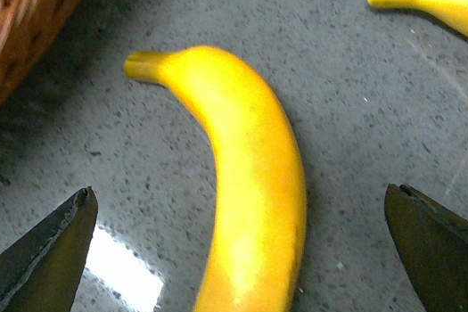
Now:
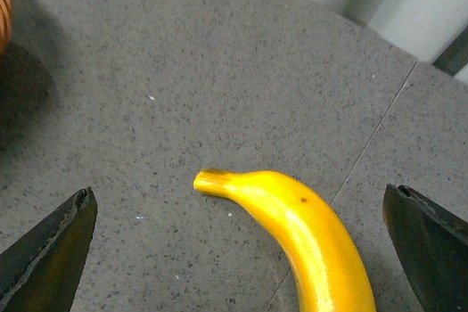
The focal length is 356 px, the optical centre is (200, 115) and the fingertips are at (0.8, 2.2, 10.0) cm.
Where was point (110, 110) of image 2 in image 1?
out of view
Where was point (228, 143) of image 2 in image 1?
out of view
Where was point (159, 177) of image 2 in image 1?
[317, 2]
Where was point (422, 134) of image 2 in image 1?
out of view
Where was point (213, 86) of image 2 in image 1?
out of view
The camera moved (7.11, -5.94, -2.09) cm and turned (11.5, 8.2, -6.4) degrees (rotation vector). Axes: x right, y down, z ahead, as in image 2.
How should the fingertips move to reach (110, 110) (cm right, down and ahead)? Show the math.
Same point in image 1: out of view, so can't triangulate
Estimated depth ≈ 27.4 cm
Right of the camera = (x - centre x) × depth / focal length = (110 - 200) × 27.4 / 356 = -6.9 cm
Down from the camera = (y - centre y) × depth / focal length = (110 - 115) × 27.4 / 356 = -0.4 cm
Offset = (right, down, depth) - fingertips = (-6.9, -0.4, 27.4) - (0.8, 2.2, 10.0) = (-7.7, -2.6, 17.4) cm
Is that point where the fingertips would close? no
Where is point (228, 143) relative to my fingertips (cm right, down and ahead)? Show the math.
Same point in image 1: out of view, so can't triangulate
Estimated depth ≈ 26.4 cm
Right of the camera = (x - centre x) × depth / focal length = (228 - 200) × 26.4 / 356 = 2.1 cm
Down from the camera = (y - centre y) × depth / focal length = (143 - 115) × 26.4 / 356 = 2.1 cm
Offset = (right, down, depth) - fingertips = (2.1, 2.1, 26.4) - (0.8, 2.2, 10.0) = (1.3, -0.1, 16.4) cm
Is that point where the fingertips would close? no
